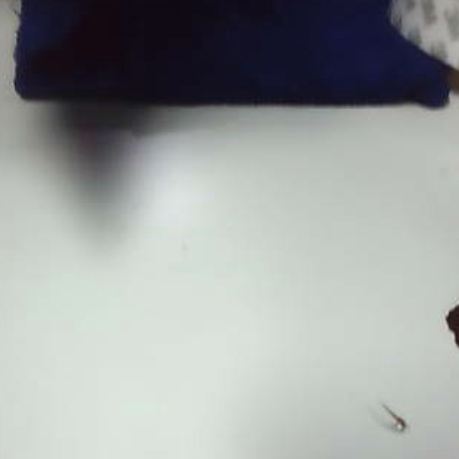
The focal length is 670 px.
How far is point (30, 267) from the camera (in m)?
0.23
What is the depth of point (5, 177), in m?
0.26
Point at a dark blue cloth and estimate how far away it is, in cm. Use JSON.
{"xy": [147, 41], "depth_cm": 32.7}
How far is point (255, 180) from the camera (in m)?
0.26
